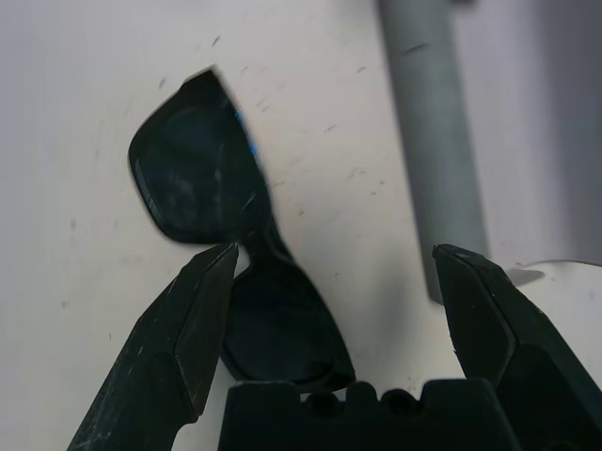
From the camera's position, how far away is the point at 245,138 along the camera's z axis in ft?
0.535

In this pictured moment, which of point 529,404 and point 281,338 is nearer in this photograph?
point 529,404

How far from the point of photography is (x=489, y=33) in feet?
0.624

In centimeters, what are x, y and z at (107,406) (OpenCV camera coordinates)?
(-3.3, 3.1, 6.2)

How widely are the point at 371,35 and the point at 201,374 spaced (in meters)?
0.168

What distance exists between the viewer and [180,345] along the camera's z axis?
0.250 feet

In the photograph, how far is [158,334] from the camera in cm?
7.7

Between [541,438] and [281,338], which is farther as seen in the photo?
[281,338]

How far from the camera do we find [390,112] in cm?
18.5

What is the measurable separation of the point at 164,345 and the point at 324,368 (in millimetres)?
107

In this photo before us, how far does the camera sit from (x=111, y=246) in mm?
154

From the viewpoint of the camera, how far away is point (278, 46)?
0.551 ft

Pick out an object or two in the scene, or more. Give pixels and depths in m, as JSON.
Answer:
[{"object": "sunglasses", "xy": [194, 184], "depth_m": 0.151}]

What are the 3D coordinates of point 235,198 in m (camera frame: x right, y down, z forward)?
(-0.026, -0.011, 0.152)

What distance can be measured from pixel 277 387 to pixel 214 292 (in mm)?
44

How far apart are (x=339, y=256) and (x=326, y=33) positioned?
0.107 m

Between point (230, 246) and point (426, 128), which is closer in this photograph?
point (230, 246)

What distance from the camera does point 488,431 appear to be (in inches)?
2.11
